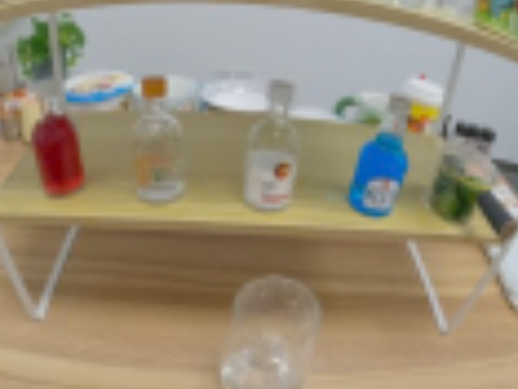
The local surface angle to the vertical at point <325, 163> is 89°.
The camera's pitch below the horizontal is 36°.
